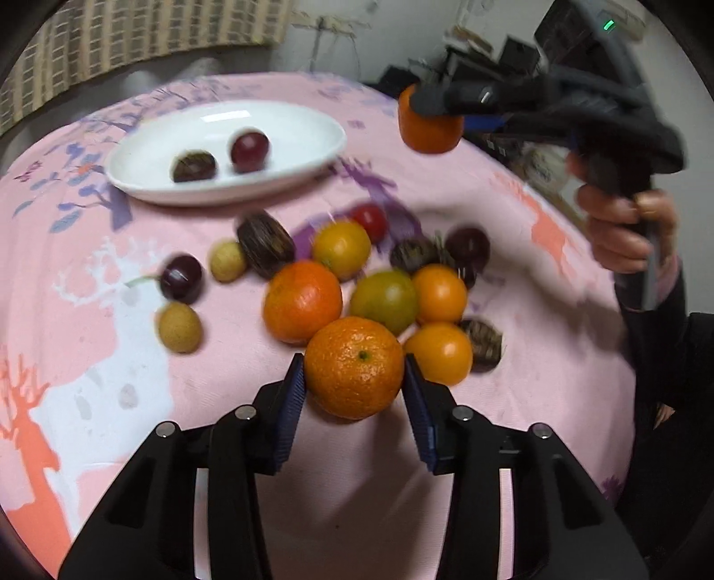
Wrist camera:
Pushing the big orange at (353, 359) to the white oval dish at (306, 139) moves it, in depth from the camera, farther
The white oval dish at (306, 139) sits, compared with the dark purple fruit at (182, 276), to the right in the photo.
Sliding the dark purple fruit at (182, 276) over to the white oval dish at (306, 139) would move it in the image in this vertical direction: up.
